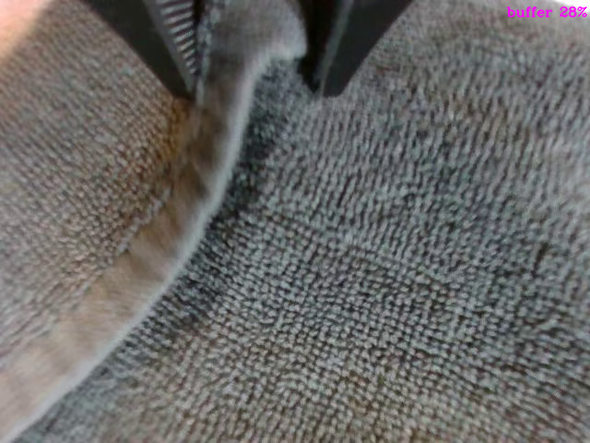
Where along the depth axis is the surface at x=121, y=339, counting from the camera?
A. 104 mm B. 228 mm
A
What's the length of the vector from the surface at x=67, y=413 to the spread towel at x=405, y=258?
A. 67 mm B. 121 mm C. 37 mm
A
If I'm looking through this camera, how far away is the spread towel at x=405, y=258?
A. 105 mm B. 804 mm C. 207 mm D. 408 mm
A
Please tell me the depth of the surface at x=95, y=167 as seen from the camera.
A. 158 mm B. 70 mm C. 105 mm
C
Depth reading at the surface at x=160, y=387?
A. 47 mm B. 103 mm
B
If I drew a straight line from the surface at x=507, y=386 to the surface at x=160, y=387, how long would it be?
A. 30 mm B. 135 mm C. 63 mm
C
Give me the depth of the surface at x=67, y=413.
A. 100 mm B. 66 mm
A
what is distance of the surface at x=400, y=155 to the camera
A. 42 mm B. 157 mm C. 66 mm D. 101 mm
D
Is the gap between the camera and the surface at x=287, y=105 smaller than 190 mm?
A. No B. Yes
B
